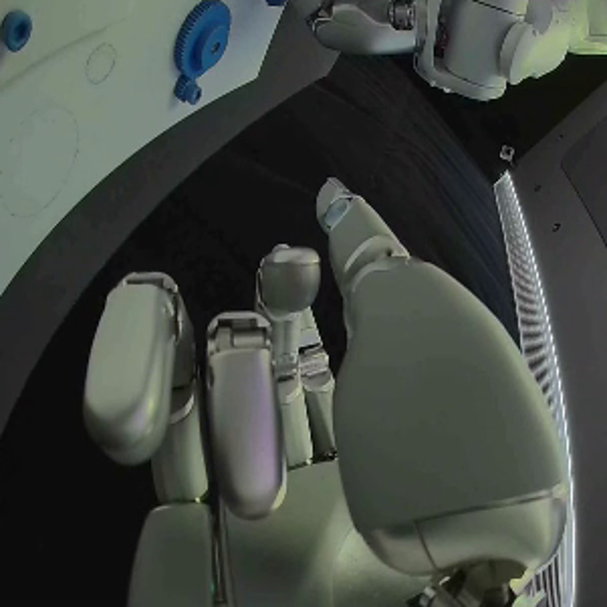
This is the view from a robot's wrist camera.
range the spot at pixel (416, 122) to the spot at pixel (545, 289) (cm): 147
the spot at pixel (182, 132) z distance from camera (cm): 30
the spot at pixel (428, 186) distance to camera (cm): 151
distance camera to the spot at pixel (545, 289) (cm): 145
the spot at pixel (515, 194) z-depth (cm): 221
